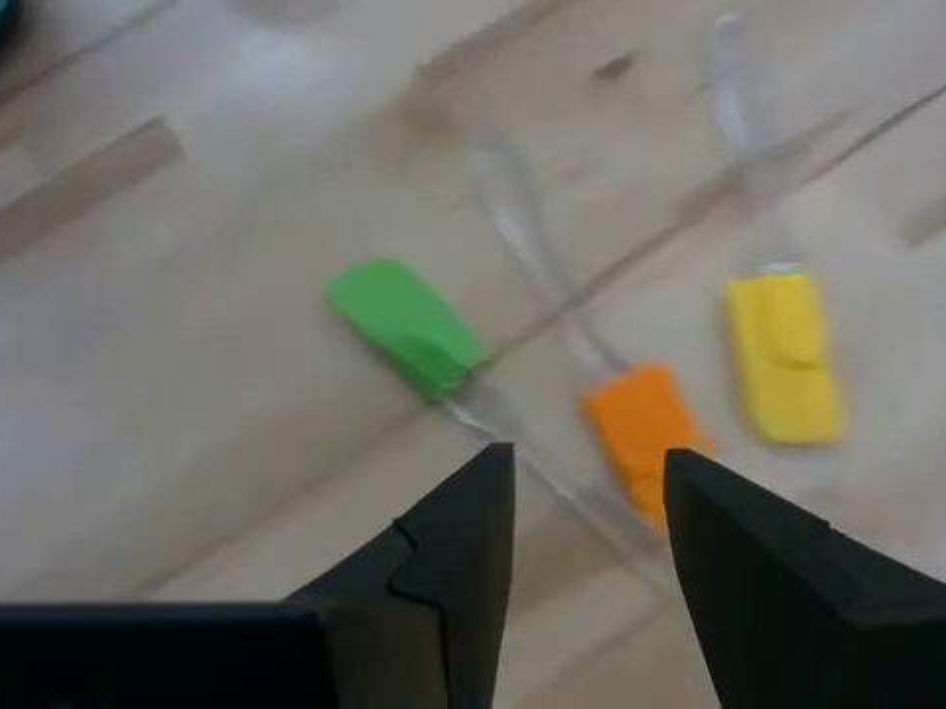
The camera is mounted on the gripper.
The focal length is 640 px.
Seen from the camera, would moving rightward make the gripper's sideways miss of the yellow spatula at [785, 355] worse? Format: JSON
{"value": "no"}
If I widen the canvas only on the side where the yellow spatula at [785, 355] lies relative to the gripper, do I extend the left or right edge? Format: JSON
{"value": "right"}
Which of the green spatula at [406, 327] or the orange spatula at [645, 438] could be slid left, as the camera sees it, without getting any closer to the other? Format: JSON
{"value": "the green spatula"}
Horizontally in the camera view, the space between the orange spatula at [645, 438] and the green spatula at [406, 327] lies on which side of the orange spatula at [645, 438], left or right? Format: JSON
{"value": "left"}
